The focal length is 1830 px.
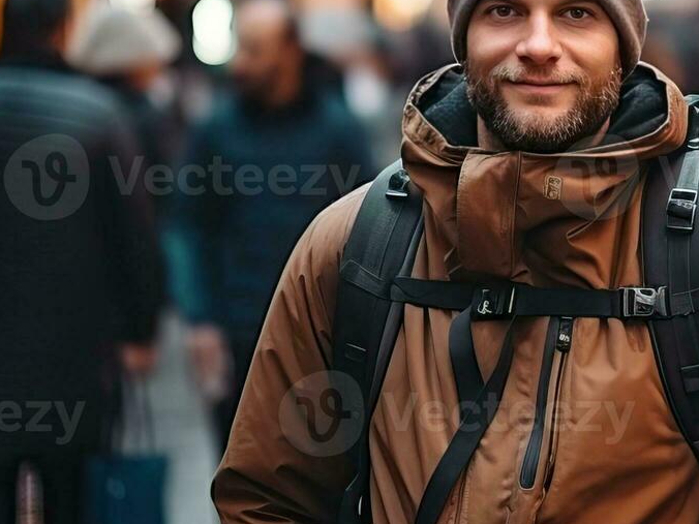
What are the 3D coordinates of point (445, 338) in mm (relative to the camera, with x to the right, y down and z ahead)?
(135, 108, 2585)

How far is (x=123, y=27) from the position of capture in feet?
30.4

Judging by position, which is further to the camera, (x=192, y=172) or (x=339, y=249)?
(x=192, y=172)

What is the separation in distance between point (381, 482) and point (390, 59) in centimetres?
2192

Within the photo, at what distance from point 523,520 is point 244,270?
415 centimetres

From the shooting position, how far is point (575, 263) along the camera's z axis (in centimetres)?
249

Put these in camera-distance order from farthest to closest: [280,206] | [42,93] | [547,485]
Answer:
[280,206], [42,93], [547,485]

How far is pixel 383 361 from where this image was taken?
104 inches

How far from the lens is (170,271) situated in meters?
7.86

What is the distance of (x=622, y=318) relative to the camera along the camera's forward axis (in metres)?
2.50

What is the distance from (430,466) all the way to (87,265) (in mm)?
3082

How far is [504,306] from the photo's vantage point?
2519mm

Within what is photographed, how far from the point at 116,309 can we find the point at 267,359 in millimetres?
2834

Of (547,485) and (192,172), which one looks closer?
(547,485)

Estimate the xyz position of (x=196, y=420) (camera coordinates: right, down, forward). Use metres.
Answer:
(-0.79, 0.82, 9.70)

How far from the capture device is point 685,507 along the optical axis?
8.26 feet

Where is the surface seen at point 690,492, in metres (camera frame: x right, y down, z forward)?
(0.47, 0.32, 2.52)

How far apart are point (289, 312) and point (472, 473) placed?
457 mm

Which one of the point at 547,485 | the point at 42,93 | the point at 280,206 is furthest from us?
the point at 280,206

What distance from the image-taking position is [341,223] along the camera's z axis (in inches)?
110

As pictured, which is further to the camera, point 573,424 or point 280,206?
point 280,206

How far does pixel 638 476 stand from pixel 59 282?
312cm

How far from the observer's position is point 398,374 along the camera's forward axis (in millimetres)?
2617
